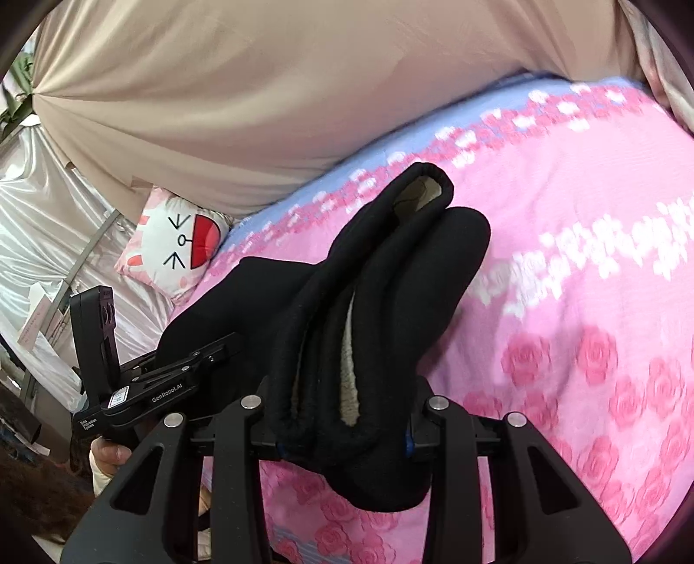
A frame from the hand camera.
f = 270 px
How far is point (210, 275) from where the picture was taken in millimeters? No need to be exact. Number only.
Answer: 786
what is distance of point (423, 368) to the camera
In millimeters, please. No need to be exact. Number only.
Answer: 194
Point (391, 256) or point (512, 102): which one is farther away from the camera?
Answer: point (512, 102)
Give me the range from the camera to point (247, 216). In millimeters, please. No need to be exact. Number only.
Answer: 838
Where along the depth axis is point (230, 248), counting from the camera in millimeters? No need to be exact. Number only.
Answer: 802
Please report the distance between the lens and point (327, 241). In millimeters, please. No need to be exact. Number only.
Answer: 420
